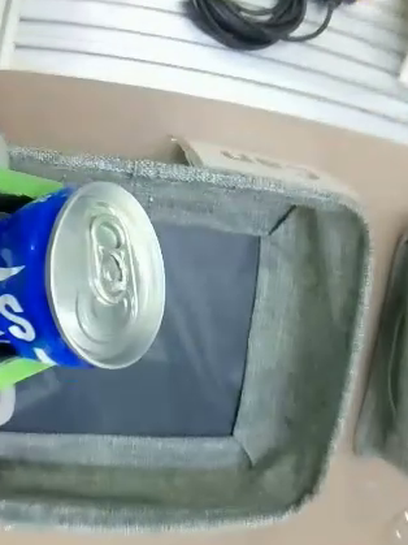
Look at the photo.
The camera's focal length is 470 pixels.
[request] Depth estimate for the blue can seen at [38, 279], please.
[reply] 0.099 meters
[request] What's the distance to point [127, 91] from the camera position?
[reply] 0.301 meters
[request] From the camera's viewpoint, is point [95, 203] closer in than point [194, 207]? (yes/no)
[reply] yes
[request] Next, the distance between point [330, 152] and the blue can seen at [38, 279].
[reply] 0.308 meters
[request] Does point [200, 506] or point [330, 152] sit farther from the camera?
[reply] point [330, 152]
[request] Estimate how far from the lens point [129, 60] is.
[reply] 0.432 meters
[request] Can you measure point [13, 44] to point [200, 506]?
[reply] 0.438 meters
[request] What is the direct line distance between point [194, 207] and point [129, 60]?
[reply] 0.210 meters
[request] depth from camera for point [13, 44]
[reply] 0.395 meters
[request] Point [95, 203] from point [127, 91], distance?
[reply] 0.218 meters
